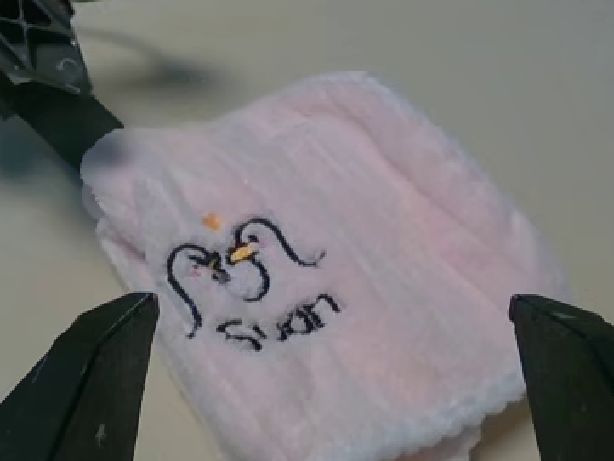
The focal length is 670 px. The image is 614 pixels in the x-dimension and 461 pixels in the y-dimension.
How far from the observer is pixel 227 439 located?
0.633ft

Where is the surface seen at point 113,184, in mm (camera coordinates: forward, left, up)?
(259, 76, 18)

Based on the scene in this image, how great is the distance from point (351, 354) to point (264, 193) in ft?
0.25

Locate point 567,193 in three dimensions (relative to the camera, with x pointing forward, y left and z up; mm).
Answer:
(322, -122, 17)

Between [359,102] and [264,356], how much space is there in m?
0.13

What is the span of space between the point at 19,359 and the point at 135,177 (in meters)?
0.08

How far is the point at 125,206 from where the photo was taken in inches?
9.94

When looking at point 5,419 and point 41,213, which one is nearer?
point 5,419

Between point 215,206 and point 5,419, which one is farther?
point 215,206

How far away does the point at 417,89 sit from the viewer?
38.3cm

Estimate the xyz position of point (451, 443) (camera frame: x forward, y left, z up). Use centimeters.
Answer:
(20.5, -4.4, -6.6)

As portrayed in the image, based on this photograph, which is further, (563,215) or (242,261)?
(563,215)

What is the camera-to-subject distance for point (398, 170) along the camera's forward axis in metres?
0.27

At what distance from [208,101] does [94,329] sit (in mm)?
266

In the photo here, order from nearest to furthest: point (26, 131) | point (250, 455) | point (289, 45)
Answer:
point (250, 455) < point (26, 131) < point (289, 45)

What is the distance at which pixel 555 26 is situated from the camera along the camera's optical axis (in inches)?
18.37

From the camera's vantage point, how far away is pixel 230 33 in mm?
416

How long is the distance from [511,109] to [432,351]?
0.666ft

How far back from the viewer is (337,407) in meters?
0.20

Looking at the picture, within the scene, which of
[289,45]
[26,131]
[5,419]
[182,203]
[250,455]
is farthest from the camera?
[289,45]

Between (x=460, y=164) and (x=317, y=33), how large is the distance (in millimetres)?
197

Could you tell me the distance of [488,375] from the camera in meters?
0.21

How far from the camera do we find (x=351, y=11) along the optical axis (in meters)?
0.46
